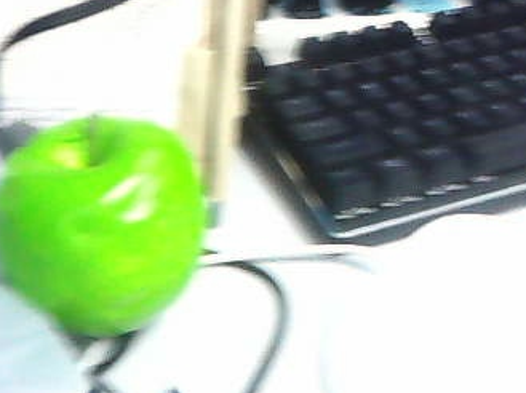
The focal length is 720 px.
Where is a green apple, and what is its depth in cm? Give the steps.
Pixel: (99, 222)
Opposite edges: (85, 336), (110, 117)
Apparent size = sqrt((110 - 85)^2 + (336 - 117)^2) = 220 px
Real size ≈ 8.0 cm
Distance from the camera = focal length * real size / apparent size = 720 * 8.0 / 220 = 26.2 cm
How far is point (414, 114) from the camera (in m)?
0.358
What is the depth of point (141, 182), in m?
0.249
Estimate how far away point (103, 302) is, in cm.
24.7
